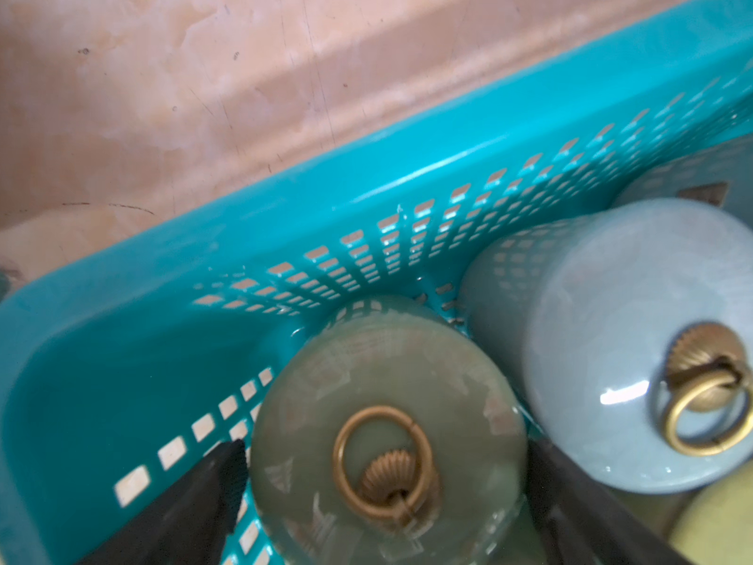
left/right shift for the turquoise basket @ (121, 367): left 7cm
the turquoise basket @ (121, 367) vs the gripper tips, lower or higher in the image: higher
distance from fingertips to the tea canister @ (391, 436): 2cm
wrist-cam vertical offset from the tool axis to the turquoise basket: up 3cm
